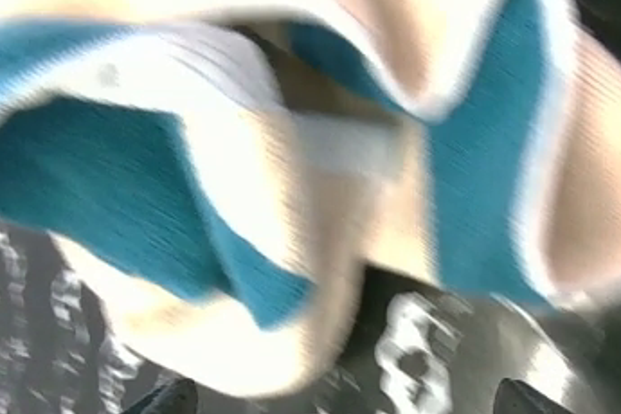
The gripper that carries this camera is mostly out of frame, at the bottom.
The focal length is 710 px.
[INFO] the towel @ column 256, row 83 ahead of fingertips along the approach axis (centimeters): 7
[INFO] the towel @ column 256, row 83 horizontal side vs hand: left
